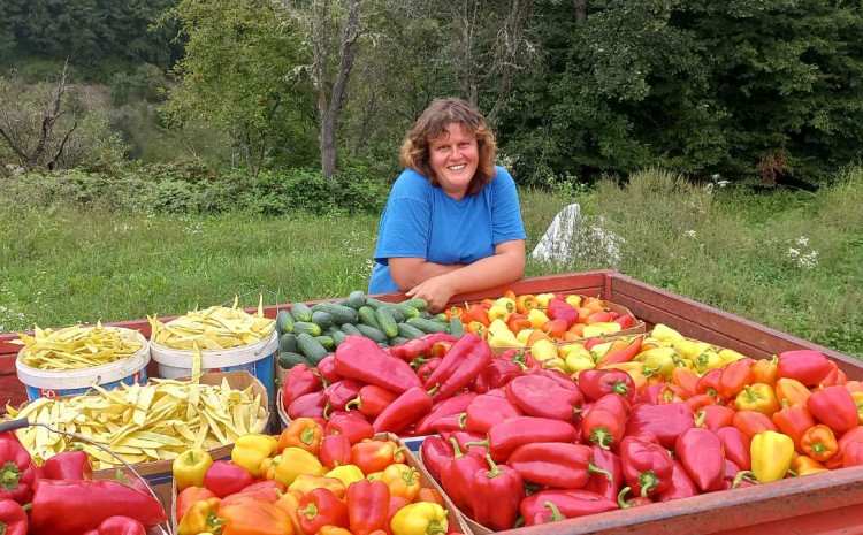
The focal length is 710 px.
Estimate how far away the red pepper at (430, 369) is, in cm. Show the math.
Edge pixels: (440, 357), (420, 379)
Real size: about 11.5 cm
Size in the image = sqrt((440 - 420)^2 + (379 - 357)^2) = 30 px
Depth = focal length * real size / size in the image = 710 * 11.5 / 30 = 272.2 cm
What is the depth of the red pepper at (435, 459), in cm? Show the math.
Edge pixels: (440, 435), (440, 483)
Real size: about 14.9 cm
Size in the image = 483 - 435 = 48 px
Depth = focal length * real size / size in the image = 710 * 14.9 / 48 = 220.4 cm
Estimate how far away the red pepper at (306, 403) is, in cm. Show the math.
Edge pixels: (288, 406), (325, 406)
Real size: about 13.6 cm
Size in the image = 325 - 288 = 37 px
Depth = focal length * real size / size in the image = 710 * 13.6 / 37 = 261.0 cm
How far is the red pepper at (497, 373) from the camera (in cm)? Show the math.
Edge pixels: (474, 391), (517, 362)
Real size: about 19.9 cm
Size in the image = sqrt((517 - 474)^2 + (391 - 362)^2) = 52 px
Depth = focal length * real size / size in the image = 710 * 19.9 / 52 = 271.7 cm
